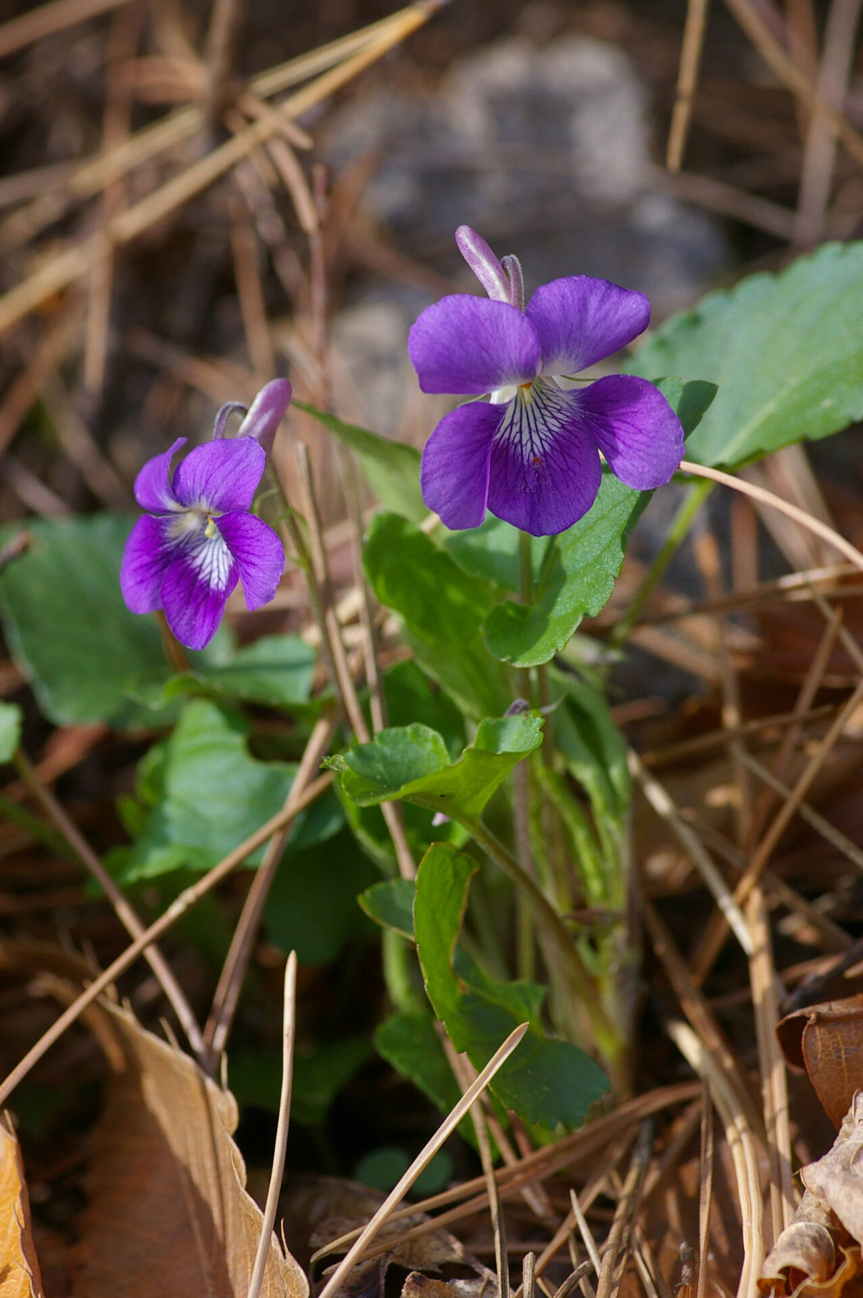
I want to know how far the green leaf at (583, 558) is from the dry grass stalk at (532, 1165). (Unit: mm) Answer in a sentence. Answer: The distance of the green leaf at (583, 558) from the dry grass stalk at (532, 1165) is about 49 mm.
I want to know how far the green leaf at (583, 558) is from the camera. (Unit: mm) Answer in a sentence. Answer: The green leaf at (583, 558) has a depth from the camera of 109 mm.
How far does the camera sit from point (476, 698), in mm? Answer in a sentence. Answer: The photo places point (476, 698) at a depth of 122 mm.
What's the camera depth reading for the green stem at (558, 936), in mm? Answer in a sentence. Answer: The green stem at (558, 936) sits 116 mm from the camera.
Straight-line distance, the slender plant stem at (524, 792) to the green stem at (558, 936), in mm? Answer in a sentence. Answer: The segment joining the slender plant stem at (524, 792) and the green stem at (558, 936) has a length of 12 mm.
